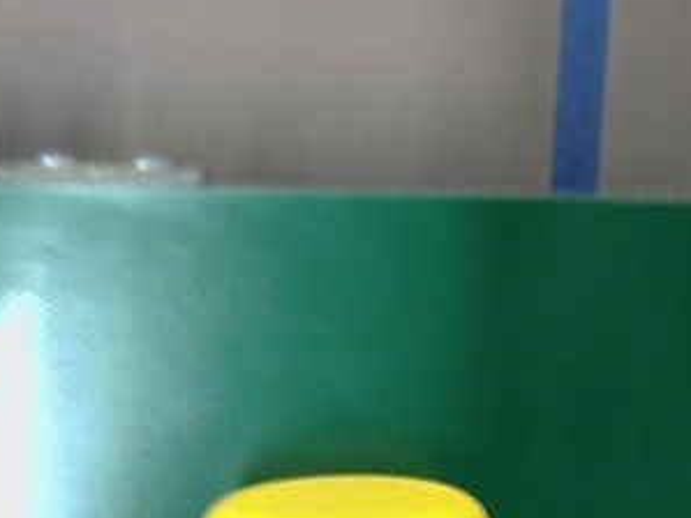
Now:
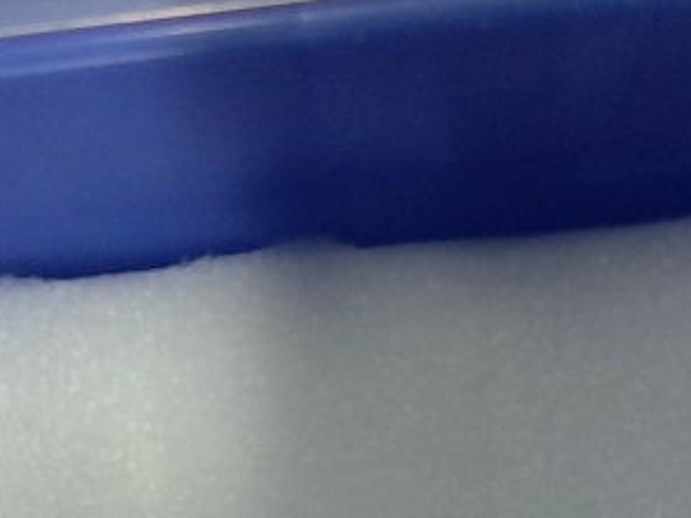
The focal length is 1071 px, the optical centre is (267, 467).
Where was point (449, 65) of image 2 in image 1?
out of view
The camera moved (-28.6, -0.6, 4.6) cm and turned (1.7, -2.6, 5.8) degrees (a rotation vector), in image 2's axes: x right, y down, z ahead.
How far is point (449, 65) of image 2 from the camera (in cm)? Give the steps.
Same point in image 1: out of view, so can't triangulate
Estimated depth ≈ 13.5 cm
